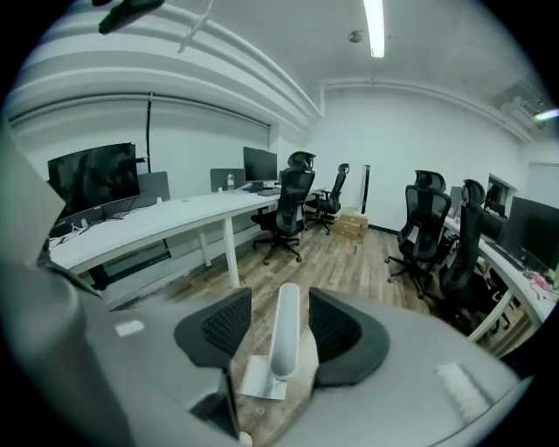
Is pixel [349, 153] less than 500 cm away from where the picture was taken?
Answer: yes
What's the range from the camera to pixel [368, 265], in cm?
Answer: 139.8 cm
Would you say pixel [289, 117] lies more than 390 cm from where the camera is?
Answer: no
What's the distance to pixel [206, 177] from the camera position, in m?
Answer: 1.359 m
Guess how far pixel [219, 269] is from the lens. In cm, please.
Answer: 131.4 cm
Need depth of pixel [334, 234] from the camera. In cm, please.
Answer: 220.5 cm
